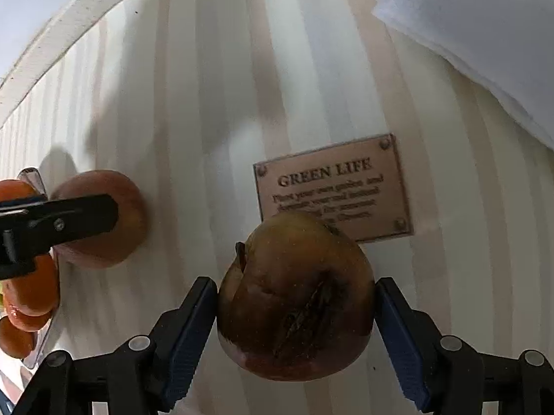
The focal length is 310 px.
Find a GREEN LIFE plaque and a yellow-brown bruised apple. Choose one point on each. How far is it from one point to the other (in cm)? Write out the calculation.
GREEN LIFE plaque: at (332, 189), depth ~ 14.9 cm
Yellow-brown bruised apple: at (296, 298), depth ~ 8.6 cm
Difference across the image ~ 3.9 cm
Depth difference = 14.9 - 8.6 = 6.3 cm
Straight-line distance = sqrt(difference across the image**2 + depth difference**2) = sqrt(3.9**2 + 6.3**2) = 7.4 cm
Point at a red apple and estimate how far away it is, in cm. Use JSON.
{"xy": [130, 218], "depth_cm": 15.9}
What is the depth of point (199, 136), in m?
0.176
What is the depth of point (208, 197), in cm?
17.2
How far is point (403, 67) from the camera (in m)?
0.139
